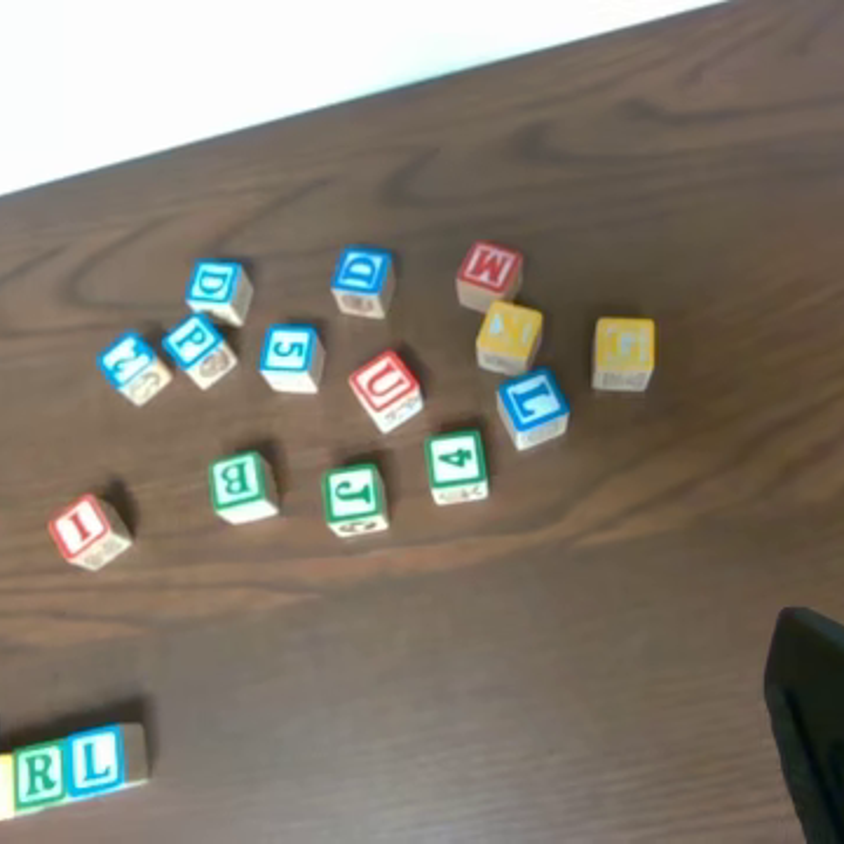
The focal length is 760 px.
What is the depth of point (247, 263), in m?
0.519
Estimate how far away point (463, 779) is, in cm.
37.9
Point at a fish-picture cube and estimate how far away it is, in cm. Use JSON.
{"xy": [193, 343], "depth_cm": 46.7}
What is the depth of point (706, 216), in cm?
47.0
